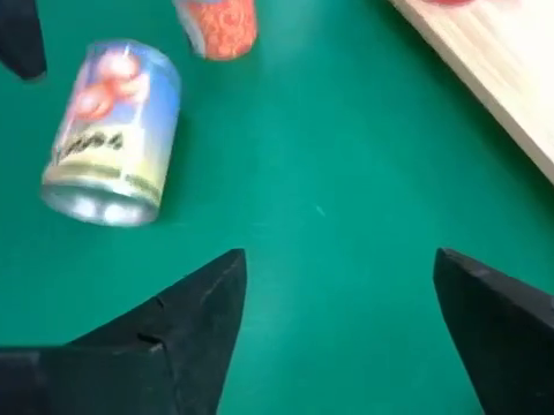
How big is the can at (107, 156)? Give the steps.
Actual span ≈ 12.2 cm
Edges: (94, 223), (132, 41)
Span in pixels = √((132 − 94)² + (223 − 41)²) = 186 px
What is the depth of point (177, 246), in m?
0.26
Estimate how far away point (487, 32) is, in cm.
27.9
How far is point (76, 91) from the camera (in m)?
0.23
